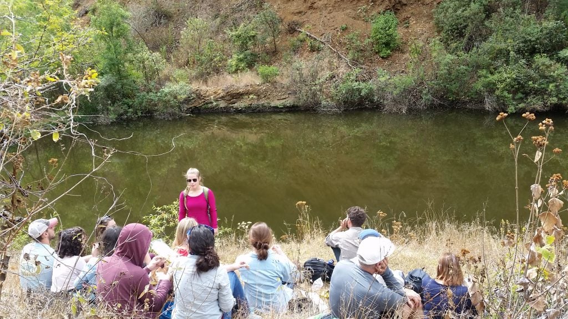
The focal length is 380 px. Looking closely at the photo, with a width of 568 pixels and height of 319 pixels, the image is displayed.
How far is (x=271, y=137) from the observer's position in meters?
13.8

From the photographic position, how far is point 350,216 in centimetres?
369

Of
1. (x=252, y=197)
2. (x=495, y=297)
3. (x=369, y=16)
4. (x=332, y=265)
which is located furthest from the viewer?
(x=369, y=16)

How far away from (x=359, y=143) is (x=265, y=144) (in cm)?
310

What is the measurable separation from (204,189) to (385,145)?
8.40 meters

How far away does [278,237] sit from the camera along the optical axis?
6609 mm

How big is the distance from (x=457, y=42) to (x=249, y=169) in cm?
1207

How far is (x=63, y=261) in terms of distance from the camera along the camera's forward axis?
118 inches

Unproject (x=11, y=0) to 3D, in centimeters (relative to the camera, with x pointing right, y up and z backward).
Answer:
(-97, 57, -137)

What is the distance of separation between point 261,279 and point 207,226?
82cm

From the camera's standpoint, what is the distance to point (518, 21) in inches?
599

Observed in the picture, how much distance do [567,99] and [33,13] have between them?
18.6m

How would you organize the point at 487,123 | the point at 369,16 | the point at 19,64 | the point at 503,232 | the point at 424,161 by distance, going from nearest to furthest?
the point at 19,64, the point at 503,232, the point at 424,161, the point at 487,123, the point at 369,16

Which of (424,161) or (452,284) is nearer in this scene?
(452,284)

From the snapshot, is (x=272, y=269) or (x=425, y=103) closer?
(x=272, y=269)

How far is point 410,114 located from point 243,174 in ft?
29.0

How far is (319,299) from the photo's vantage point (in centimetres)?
328

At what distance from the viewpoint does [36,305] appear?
2.50 metres

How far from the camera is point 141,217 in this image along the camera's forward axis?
752 centimetres

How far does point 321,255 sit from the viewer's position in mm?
5023

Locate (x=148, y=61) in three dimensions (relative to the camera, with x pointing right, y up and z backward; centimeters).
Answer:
(-626, 454, -1781)

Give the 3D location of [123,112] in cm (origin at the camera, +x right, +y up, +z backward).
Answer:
(-722, 211, -1733)
